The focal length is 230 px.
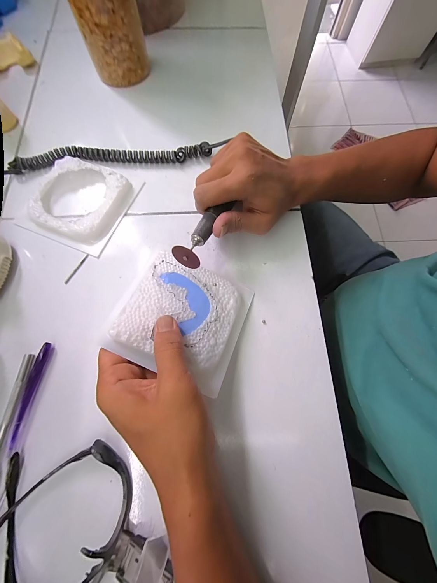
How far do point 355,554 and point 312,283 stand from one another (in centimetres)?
26.0

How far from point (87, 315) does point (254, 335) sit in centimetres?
19.3

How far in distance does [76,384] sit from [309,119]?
184.0cm

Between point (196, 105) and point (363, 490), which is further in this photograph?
point (363, 490)

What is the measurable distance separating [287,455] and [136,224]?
1.040ft

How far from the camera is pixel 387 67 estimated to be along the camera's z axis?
5.332ft

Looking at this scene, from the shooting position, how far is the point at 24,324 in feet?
0.85

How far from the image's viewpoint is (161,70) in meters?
0.39

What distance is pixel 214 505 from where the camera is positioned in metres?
0.17

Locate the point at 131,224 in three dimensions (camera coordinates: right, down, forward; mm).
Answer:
(-114, -88, 300)

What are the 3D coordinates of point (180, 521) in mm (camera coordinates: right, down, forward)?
(-26, 153, 151)

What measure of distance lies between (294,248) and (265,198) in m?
0.08

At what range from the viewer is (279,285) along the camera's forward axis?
11.04 inches

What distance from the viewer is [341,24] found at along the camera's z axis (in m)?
1.83

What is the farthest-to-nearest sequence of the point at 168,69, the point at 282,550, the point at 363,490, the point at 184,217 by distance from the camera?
the point at 363,490 → the point at 168,69 → the point at 184,217 → the point at 282,550

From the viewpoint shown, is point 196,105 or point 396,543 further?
point 196,105

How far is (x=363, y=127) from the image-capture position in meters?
1.45

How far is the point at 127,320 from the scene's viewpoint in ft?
0.68

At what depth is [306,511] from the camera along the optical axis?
218mm

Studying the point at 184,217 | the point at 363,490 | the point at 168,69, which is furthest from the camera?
the point at 363,490

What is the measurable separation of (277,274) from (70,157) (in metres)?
0.32

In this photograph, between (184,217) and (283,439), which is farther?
(184,217)

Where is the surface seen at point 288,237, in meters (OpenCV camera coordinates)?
(0.093, -0.072, 0.303)
